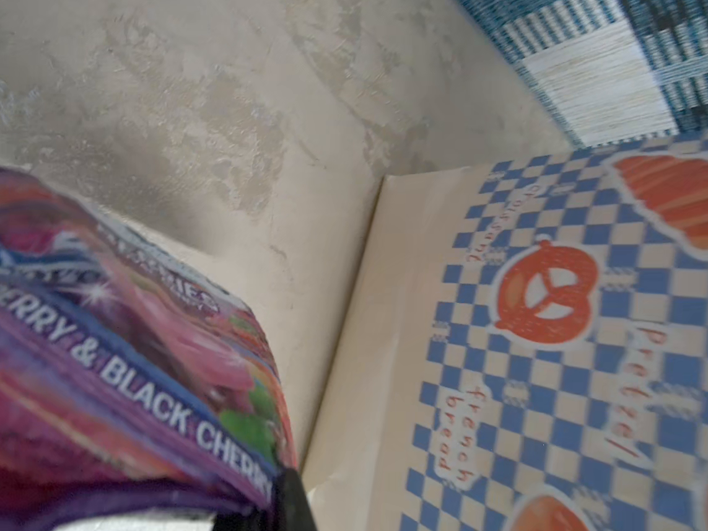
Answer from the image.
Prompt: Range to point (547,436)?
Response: About 21.7 cm.

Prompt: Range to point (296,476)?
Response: About 9.0 cm.

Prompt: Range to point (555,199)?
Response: About 26.4 cm.

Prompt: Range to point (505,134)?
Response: About 57.3 cm.

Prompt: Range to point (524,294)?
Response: About 24.7 cm.

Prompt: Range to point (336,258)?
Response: About 34.8 cm.

